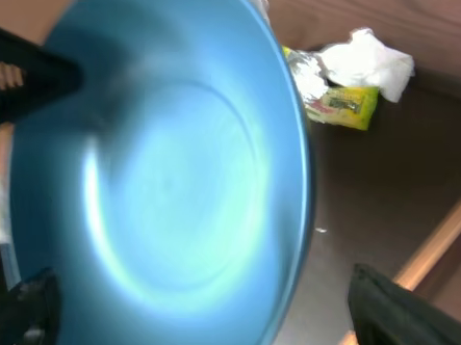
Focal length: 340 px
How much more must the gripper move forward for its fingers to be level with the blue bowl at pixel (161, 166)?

Approx. 0.090 meters

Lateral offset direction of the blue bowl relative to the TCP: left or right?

Left

